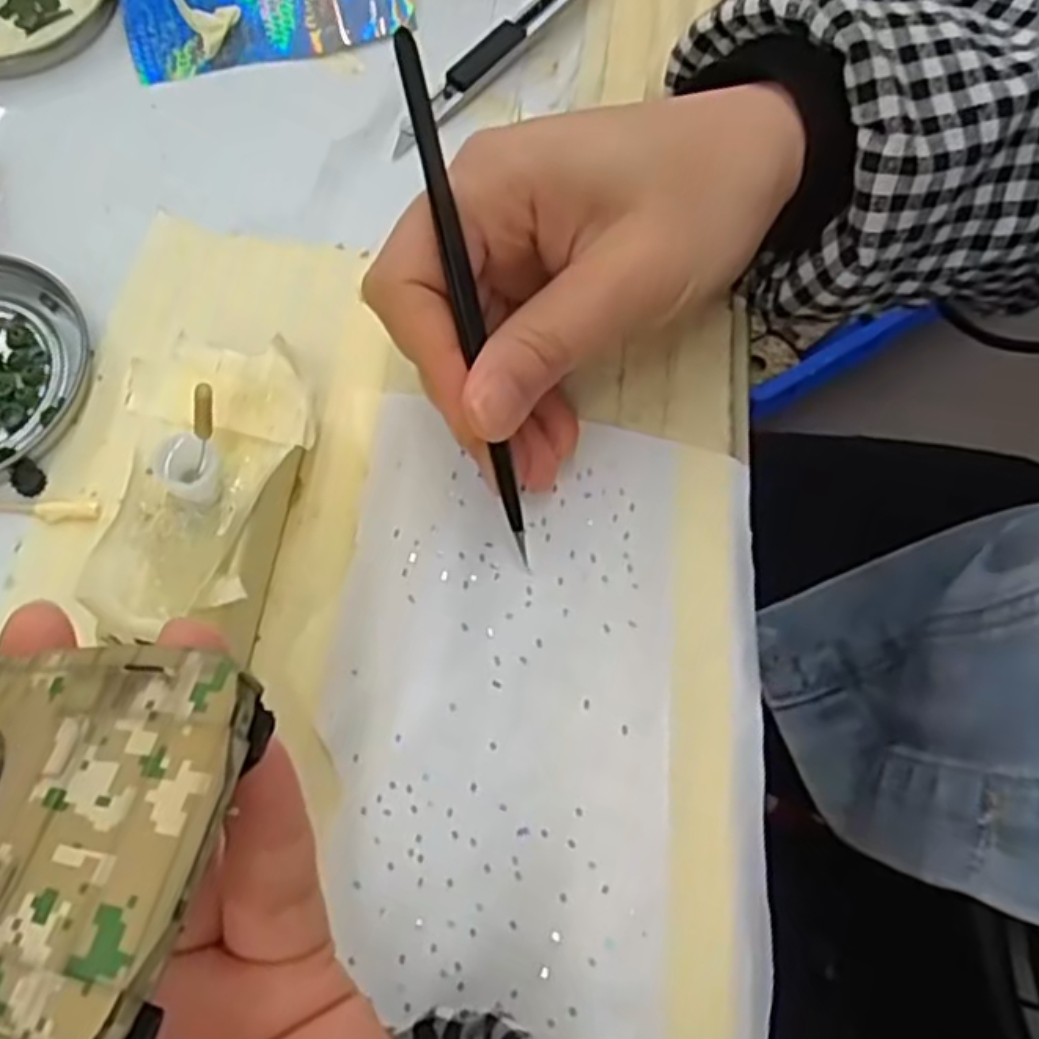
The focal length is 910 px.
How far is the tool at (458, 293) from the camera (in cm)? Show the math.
Edge pixels: (403, 25), (520, 555)
Physical size across the view ≈ 13.3 cm
Size in pixels = √((520 − 403)² + (555 − 25)²) = 543 px
Distance from the camera = focal length × physical size ÷ size in pixels = 910 × 13.3 ÷ 543 = 22.3 cm
